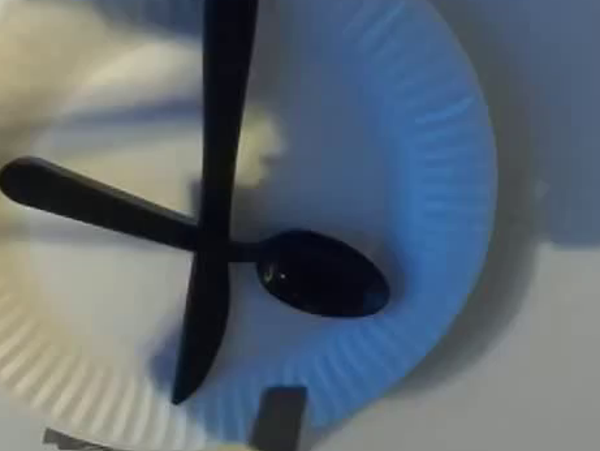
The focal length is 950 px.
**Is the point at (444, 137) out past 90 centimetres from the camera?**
no

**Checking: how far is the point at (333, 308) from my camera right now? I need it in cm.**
37.7 centimetres

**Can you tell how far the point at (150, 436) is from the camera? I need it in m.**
0.399 metres

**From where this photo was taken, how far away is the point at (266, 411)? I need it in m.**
0.145 metres

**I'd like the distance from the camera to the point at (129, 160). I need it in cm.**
36.0 centimetres

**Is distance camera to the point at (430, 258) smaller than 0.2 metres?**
no

